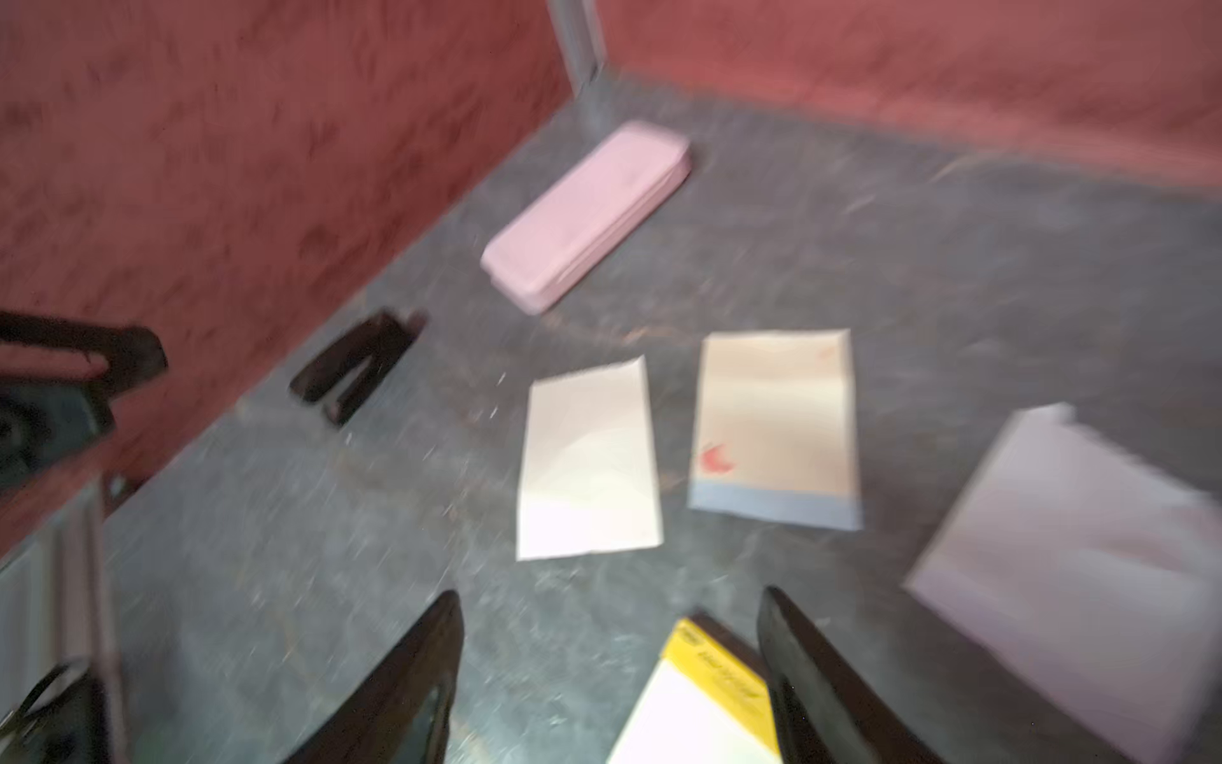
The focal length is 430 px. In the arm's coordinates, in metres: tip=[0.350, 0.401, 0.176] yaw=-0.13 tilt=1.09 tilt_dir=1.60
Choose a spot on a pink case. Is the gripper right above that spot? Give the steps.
Pink case: pixel (575, 224)
Where the gripper would land: (694, 658)
Error right in the image ~ -0.068 m
Error up in the image ~ 0.311 m
Image right, in the arm's axes = (cos(yaw), sin(yaw)) = (cos(-0.13), sin(-0.13)) = (0.992, -0.130)
Image up, in the arm's axes = (-sin(yaw), cos(yaw)) = (0.130, 0.992)
Move = error right * image right + error up * image up = -0.068 * (0.992, -0.130) + 0.311 * (0.130, 0.992) = (-0.027, 0.317) m
Goal = tip + move = (0.350, 0.401) + (-0.027, 0.317) = (0.323, 0.718) m
Distance to move = sqrt((-0.027)**2 + 0.317**2) = 0.318 m
Lined up (within 0.02 m)? 0.318 >= 0.02, so no
